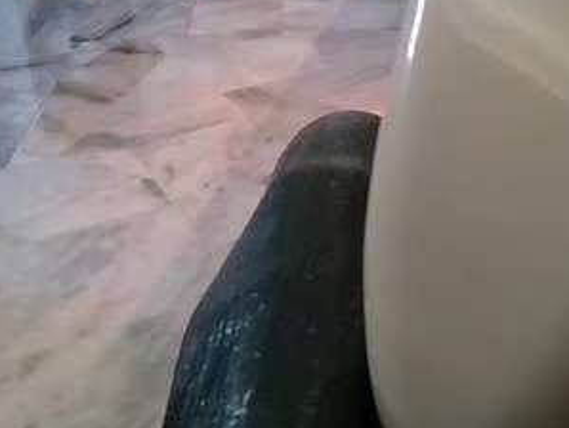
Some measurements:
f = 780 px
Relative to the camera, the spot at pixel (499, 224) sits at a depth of 2.6 in.
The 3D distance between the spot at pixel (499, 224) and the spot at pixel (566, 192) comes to 0.3 in.
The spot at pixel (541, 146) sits 2.4 in from the camera.
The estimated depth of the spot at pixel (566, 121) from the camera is 2.4 in.
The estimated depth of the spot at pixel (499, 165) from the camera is 2.5 in.
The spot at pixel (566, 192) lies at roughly 2.4 in from the camera.
